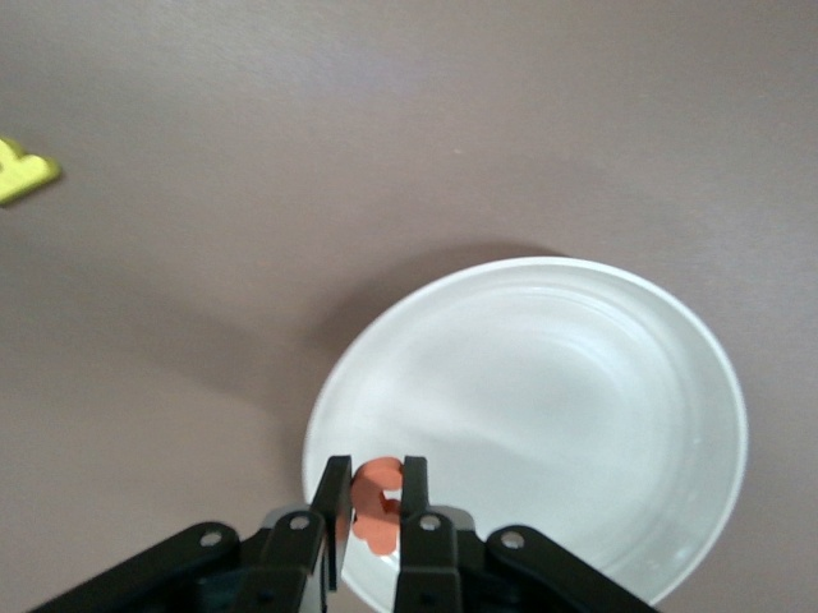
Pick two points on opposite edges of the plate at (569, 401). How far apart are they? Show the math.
True size ≈ 18.7 cm
Edges: (348, 348), (743, 468)
Apparent size = √((743 − 348)² + (468 − 348)²) = 413 px
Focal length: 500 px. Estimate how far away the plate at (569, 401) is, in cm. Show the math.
Distance from the camera = focal length × true size ÷ apparent size = 500 × 18.7 ÷ 413 = 22.6 cm
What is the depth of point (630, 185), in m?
0.22
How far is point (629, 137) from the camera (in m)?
0.21
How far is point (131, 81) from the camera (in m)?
0.20
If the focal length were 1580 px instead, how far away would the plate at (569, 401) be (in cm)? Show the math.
Distance from the camera = focal length × true size ÷ apparent size = 1580 × 18.7 ÷ 413 = 71.5 cm
